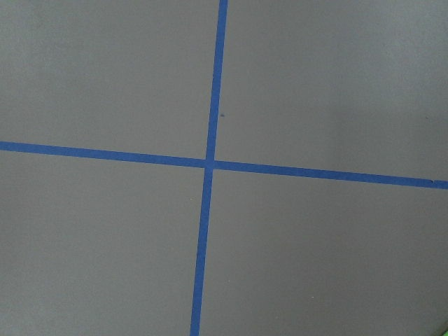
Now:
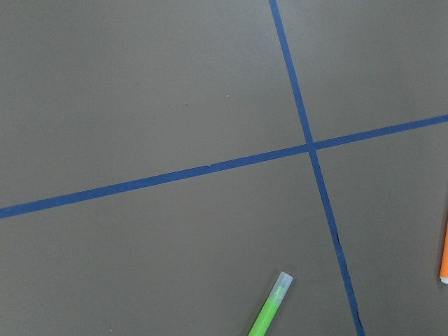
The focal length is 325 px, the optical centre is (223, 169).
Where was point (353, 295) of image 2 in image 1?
out of view
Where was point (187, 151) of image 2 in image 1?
[416, 161]
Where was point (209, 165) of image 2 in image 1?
[433, 180]
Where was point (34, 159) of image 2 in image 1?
[286, 130]
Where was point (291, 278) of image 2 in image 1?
out of view
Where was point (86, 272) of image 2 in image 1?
[303, 240]
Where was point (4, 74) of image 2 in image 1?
[280, 50]
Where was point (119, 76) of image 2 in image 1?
[374, 75]
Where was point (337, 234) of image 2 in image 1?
out of view
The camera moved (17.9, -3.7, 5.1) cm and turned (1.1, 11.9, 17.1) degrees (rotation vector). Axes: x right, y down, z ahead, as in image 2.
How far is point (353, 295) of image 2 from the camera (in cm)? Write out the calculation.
In image 1: out of view, so can't triangulate
Depth by eye ≈ 39.9 cm
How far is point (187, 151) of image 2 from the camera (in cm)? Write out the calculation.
In image 1: (416, 161)
Lens distortion: small
Corrected for the turn = (416, 161) rotated by (-1.1, -11.9, -17.1) degrees = (326, 126)
Disparity in x = 326 - 187 = 139 px
Pixels from centre = 326 - 223 = 103 px
Depth = (focal length × move right - pixels from centre × move ahead) / disparity = (325 × 17.9 - 103 × 5.1) / 139 = (5817.5 - 525.3) / 139 = 5292.2 / 139 = 38.1 cm
